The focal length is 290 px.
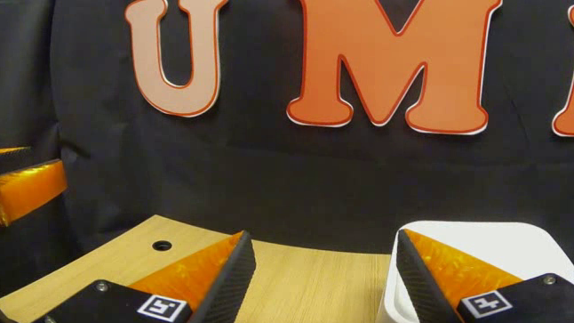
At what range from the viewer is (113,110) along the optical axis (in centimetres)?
59.3

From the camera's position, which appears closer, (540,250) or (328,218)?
(540,250)

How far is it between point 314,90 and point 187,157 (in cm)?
32.8

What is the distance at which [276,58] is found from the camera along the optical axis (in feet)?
1.405

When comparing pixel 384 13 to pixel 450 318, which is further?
pixel 384 13

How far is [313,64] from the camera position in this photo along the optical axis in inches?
16.30

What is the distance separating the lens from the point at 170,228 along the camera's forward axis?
0.697 m

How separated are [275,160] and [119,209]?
477mm

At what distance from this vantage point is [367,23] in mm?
359

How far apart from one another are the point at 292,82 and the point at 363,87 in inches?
4.48

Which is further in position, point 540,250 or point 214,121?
point 214,121

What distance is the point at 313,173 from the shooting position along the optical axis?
0.519 metres

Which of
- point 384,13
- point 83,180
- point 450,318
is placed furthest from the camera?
point 83,180

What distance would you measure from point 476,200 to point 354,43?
0.397 meters

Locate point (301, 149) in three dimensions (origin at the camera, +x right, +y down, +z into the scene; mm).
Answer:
(25, -22, 500)

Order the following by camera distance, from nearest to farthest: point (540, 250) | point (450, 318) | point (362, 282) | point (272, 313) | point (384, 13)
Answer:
point (450, 318) → point (540, 250) → point (384, 13) → point (272, 313) → point (362, 282)

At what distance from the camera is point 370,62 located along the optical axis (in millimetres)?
387

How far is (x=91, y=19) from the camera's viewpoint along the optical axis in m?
0.467

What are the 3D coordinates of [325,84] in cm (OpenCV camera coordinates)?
(5.9, -13.3, 42.5)

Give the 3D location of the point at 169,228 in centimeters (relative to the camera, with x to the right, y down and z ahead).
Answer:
(-31.0, 20.8, 69.7)

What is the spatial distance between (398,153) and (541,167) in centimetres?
30.2

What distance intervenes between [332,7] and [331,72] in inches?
4.49

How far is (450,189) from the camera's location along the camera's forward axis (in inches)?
18.04
